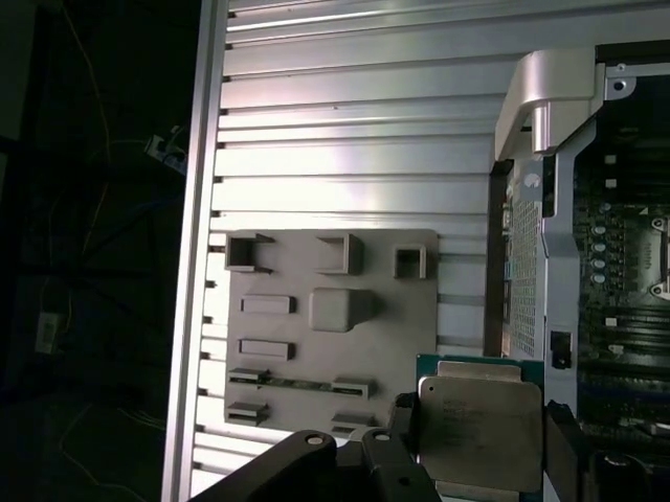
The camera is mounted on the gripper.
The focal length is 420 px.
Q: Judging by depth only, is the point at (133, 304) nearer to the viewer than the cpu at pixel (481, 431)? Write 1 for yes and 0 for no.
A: 0
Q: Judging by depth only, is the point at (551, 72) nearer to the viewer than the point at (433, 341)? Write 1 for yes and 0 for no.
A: 1
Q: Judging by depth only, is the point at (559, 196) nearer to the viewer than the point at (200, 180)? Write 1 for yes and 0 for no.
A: 1
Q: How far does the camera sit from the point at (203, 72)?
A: 48.8 cm.
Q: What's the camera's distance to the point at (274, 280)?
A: 43.9 cm.
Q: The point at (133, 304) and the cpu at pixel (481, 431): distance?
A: 147.9 cm.
